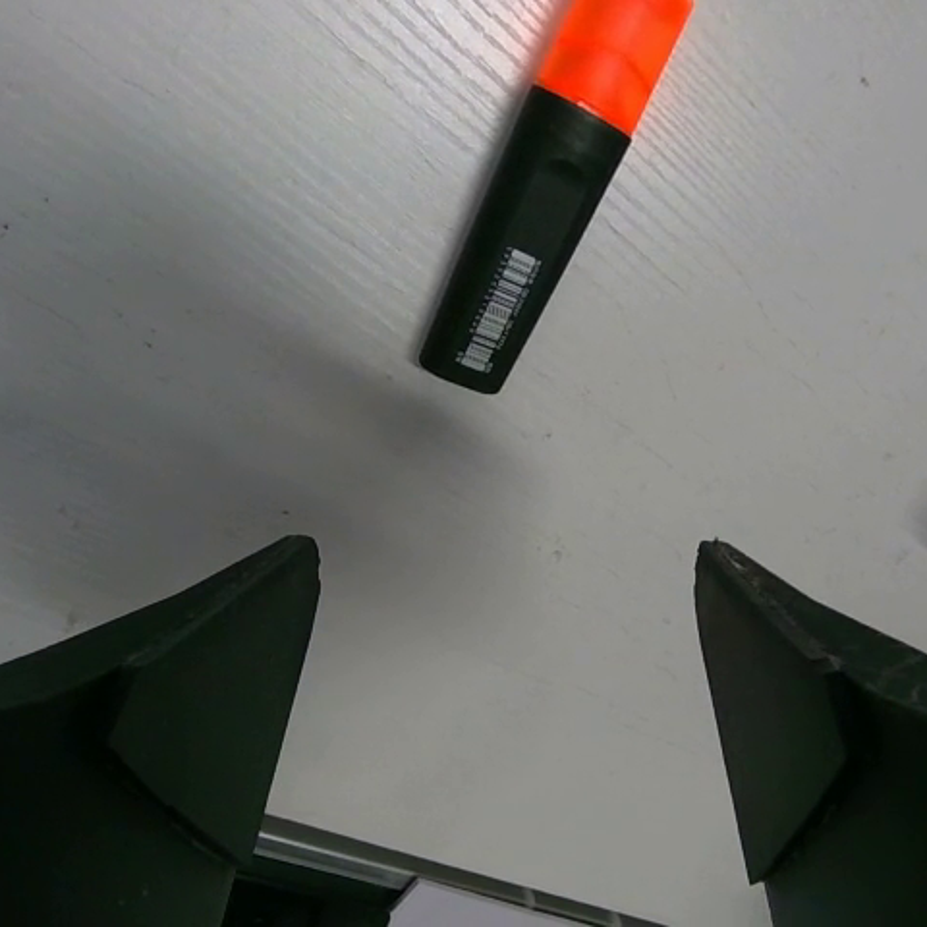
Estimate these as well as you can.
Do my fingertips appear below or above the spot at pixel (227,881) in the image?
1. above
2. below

1.

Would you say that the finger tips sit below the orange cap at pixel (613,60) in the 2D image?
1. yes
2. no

1.

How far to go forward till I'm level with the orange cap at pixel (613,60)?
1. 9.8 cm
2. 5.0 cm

1.

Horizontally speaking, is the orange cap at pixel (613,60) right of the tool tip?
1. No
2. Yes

2.

